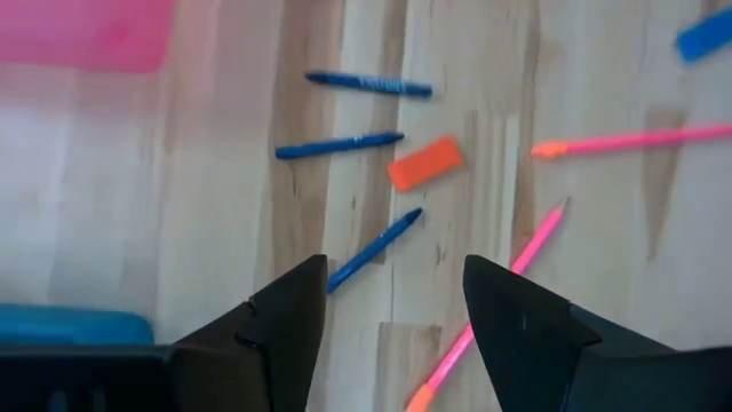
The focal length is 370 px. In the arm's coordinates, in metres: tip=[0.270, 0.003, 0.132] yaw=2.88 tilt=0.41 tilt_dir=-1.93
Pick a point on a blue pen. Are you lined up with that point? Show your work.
Blue pen: pixel (374, 248)
Going straight down, the gripper lands at: (375, 251)
Offset right in the image: about -0.001 m
Offset up in the image: about 0.002 m
Image right, in the arm's axes = (cos(yaw), sin(yaw)) = (cos(2.88), sin(2.88)) = (-0.966, 0.259)
Image up, in the arm's axes = (-sin(yaw), cos(yaw)) = (-0.259, -0.966)
Move = offset right * image right + offset up * image up = -0.001 * (-0.966, 0.259) + 0.002 * (-0.259, -0.966) = (0.000, -0.002) m
Target = tip + move = (0.270, 0.003) + (0.000, -0.002) = (0.270, 0.001) m
Distance to move = sqrt(0.000^2 + (-0.002)^2) = 0.002 m
Lined up (within 0.02 m)? 0.002 < 0.02, so yes
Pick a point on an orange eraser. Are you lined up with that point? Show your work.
Orange eraser: pixel (426, 163)
Going straight down, the gripper lands at: (375, 251)
Offset right in the image: about 0.035 m
Offset up in the image: about 0.061 m
Image right, in the arm's axes = (cos(yaw), sin(yaw)) = (cos(2.88), sin(2.88)) = (-0.966, 0.259)
Image up, in the arm's axes = (-sin(yaw), cos(yaw)) = (-0.259, -0.966)
Move = offset right * image right + offset up * image up = 0.035 * (-0.966, 0.259) + 0.061 * (-0.259, -0.966) = (-0.050, -0.050) m
Target = tip + move = (0.270, 0.003) + (-0.050, -0.050) = (0.220, -0.047) m
Distance to move = sqrt((-0.050)^2 + (-0.050)^2) = 0.071 m
Lined up (within 0.02 m)? 0.071 >= 0.02, so no
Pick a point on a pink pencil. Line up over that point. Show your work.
Pink pencil: pixel (533, 251)
Going straight down, the gripper lands at: (375, 251)
Offset right in the image: about 0.113 m
Offset up in the image: about -0.001 m
Image right, in the arm's axes = (cos(yaw), sin(yaw)) = (cos(2.88), sin(2.88)) = (-0.966, 0.259)
Image up, in the arm's axes = (-sin(yaw), cos(yaw)) = (-0.259, -0.966)
Move = offset right * image right + offset up * image up = 0.113 * (-0.966, 0.259) + (-0.001) * (-0.259, -0.966) = (-0.109, 0.030) m
Target = tip + move = (0.270, 0.003) + (-0.109, 0.030) = (0.161, 0.033) m
Distance to move = sqrt((-0.109)^2 + 0.030^2) = 0.113 m
Lined up already (within 0.02 m)? 0.113 >= 0.02, so no
